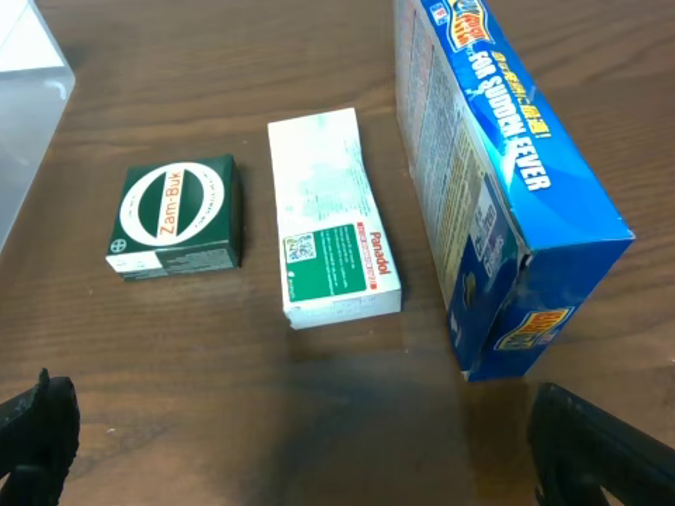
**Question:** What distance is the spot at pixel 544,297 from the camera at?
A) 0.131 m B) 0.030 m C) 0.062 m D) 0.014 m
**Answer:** A)

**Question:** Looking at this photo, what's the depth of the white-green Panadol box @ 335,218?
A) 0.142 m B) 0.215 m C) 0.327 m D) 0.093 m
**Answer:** B)

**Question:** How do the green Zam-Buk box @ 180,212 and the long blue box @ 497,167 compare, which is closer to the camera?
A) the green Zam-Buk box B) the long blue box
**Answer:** B)

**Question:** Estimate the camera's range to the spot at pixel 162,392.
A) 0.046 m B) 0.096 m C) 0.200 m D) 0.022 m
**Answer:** C)

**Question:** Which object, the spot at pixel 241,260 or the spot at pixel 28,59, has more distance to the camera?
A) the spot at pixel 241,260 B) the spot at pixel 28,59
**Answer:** B)

